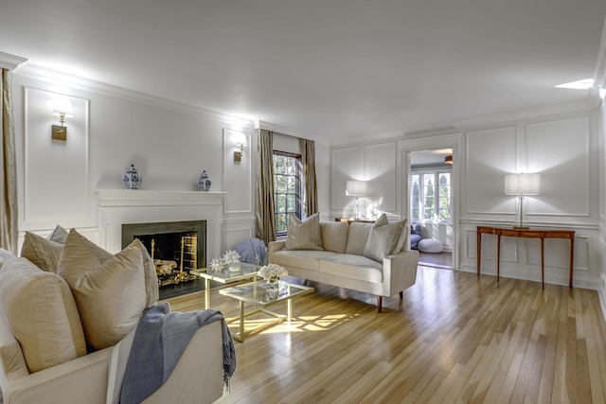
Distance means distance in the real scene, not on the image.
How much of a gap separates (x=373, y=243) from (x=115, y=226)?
3020mm

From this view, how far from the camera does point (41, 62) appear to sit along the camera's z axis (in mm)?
3188

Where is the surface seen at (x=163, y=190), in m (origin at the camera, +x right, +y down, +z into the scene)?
(-1.79, -0.15, 4.18)

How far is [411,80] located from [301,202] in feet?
11.4

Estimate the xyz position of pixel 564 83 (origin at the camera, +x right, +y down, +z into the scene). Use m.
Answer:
(2.93, -1.33, 3.65)

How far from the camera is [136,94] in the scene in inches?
158

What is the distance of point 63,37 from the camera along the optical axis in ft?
8.73

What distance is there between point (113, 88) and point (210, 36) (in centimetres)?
188

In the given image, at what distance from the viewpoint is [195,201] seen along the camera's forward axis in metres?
4.53

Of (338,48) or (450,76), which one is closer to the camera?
(338,48)

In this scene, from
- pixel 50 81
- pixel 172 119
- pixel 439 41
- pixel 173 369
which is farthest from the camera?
pixel 172 119

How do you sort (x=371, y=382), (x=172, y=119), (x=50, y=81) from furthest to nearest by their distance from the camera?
(x=172, y=119) → (x=50, y=81) → (x=371, y=382)

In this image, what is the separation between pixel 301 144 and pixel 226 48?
365 cm

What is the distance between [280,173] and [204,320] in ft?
15.8

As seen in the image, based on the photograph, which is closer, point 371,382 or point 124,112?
point 371,382

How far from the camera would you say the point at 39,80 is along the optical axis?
130 inches

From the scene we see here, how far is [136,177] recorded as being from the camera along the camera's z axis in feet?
12.8

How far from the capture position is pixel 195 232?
180 inches

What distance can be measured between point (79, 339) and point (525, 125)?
5.74 meters

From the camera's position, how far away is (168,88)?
12.7 ft

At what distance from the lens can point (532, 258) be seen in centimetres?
481

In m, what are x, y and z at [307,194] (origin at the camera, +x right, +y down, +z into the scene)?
(0.09, -0.15, 6.52)

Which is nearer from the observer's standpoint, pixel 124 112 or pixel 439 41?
pixel 439 41
